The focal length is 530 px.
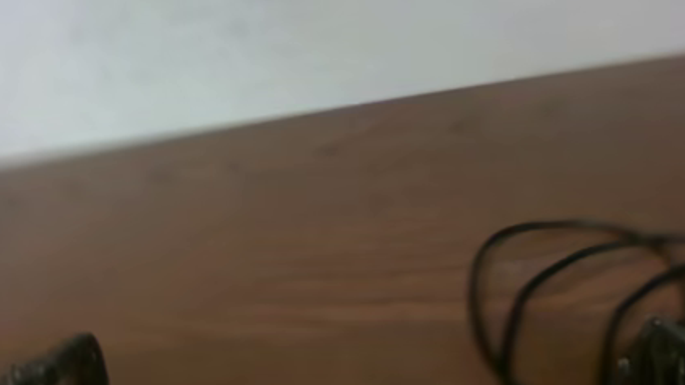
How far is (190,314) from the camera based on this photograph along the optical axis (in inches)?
14.84

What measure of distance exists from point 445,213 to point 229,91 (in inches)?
13.26

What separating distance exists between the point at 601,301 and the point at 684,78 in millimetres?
320

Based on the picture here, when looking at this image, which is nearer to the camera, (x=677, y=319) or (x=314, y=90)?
(x=677, y=319)

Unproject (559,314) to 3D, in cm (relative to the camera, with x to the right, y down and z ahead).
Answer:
(12.6, 7.1, 30.4)

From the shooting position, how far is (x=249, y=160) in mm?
562

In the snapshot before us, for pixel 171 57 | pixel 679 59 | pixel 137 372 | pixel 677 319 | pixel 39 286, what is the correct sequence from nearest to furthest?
1. pixel 677 319
2. pixel 137 372
3. pixel 39 286
4. pixel 679 59
5. pixel 171 57

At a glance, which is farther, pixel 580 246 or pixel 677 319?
pixel 580 246

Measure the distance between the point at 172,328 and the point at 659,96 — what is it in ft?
1.536

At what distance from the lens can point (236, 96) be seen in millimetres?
632

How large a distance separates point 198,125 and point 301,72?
153mm

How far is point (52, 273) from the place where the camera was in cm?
46.3

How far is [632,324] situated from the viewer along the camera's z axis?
0.939 feet

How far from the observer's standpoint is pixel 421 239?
1.279 ft

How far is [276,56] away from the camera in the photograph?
59.9cm

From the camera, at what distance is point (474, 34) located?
1.836 ft

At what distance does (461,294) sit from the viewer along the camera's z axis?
1.098 ft

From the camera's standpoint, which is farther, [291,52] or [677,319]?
[291,52]

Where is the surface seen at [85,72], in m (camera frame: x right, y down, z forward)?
(-0.311, -0.146, 0.640)

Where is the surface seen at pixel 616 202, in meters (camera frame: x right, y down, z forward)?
(0.198, 0.007, 0.375)

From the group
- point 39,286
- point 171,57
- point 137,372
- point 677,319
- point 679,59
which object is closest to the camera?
point 677,319

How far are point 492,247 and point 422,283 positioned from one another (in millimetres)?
57

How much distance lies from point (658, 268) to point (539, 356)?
0.099 meters
